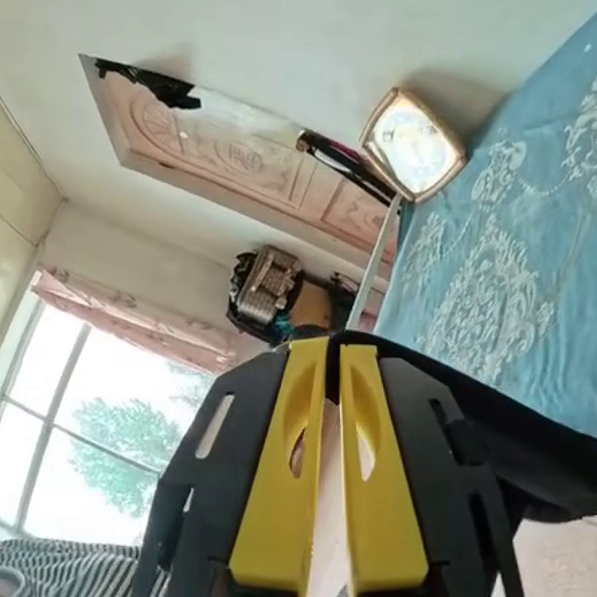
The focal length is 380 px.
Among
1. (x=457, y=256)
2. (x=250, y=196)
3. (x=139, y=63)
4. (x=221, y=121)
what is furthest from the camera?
(x=250, y=196)

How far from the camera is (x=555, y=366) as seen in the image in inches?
19.26

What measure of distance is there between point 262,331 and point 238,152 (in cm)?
145.6

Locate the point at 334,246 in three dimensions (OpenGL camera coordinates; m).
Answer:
(0.256, 0.383, -2.770)

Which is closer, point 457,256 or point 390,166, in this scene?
point 457,256

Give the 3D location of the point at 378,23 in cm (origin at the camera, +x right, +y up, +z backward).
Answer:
(24.3, 93.1, -108.4)

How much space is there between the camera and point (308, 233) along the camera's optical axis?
2769 millimetres

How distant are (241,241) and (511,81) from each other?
248.8 centimetres

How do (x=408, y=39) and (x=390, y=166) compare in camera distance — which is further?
(x=390, y=166)

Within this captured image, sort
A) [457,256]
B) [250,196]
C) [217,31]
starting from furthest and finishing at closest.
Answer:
[250,196] > [217,31] > [457,256]

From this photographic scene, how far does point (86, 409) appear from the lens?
3522 millimetres

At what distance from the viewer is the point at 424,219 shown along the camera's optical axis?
1452 mm

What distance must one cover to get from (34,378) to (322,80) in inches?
159.55

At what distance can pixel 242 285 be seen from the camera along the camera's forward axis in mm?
2931

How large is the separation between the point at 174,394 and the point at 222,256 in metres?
1.455

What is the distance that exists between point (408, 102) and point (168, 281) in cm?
301.1

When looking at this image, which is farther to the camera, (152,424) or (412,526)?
(152,424)

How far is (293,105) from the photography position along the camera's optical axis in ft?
5.319

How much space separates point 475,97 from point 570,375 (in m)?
1.118

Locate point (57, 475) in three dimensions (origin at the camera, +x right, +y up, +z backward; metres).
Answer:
(-2.641, -1.774, -3.313)

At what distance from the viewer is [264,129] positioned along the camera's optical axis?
1946mm

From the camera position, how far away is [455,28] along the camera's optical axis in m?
0.976

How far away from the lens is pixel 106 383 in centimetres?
359.9
